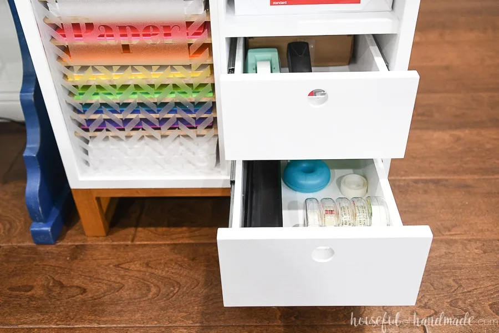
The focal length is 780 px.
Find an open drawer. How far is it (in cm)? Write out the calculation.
Pixel: (321, 252)
Opposite edges: (218, 256), (429, 246)
Size in pixels = √((429 − 218)² + (256 − 246)²) = 211 px
Real size ≈ 32.6 cm
Depth = focal length × real size / size in pixels = 780 × 32.6 / 211 = 120.5 cm
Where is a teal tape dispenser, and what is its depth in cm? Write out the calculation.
Pixel: (262, 61)
Opposite edges: (245, 61), (279, 60)
Size in pixels = √((279 − 245)² + (61 − 60)²) = 34 px
Real size ≈ 6.1 cm
Depth = focal length × real size / size in pixels = 780 × 6.1 / 34 = 139.9 cm
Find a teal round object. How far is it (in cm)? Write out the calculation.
Pixel: (306, 175)
Opposite edges: (282, 176), (330, 175)
Size in pixels = √((330 − 282)² + (176 − 175)²) = 48 px
Real size ≈ 8.8 cm
Depth = focal length × real size / size in pixels = 780 × 8.8 / 48 = 143.0 cm
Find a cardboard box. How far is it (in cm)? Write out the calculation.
Pixel: (316, 46)
Opposite edges: (248, 43), (351, 51)
Size in pixels = √((351 − 248)² + (51 − 43)²) = 103 px
Real size ≈ 20.1 cm
Depth = focal length × real size / size in pixels = 780 × 20.1 / 103 = 152.2 cm
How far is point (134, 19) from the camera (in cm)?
131.3
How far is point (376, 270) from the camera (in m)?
1.191
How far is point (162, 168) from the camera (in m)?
1.469
